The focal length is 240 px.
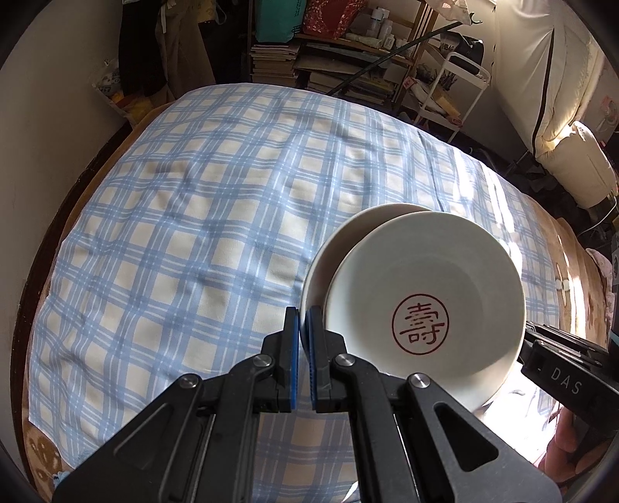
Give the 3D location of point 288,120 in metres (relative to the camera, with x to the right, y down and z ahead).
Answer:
(-0.029, -0.213, 0.345)

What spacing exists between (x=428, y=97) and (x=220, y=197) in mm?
831

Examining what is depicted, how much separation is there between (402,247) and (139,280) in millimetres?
245

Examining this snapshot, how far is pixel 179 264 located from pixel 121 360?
12.0cm

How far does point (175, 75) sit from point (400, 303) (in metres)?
1.089

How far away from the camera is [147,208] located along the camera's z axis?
244 mm

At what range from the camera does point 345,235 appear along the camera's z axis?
0.420 feet

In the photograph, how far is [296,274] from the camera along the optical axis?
23.7 cm

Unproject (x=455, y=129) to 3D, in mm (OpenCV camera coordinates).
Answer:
(579, -476, 702)

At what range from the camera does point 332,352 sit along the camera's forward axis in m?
0.084

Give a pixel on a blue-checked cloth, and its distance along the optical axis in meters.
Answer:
(194, 213), 0.246 meters

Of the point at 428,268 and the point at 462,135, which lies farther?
the point at 462,135

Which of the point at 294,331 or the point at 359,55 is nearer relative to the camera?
the point at 294,331

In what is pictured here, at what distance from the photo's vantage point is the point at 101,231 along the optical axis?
230 mm

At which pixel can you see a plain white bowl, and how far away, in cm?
(332, 259), 12.6 cm

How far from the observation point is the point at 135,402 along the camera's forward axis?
0.150 m

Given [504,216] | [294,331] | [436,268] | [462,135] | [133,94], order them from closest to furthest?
[294,331] → [436,268] → [504,216] → [133,94] → [462,135]

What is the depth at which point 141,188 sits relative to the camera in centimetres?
26.1

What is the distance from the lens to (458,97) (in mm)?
912
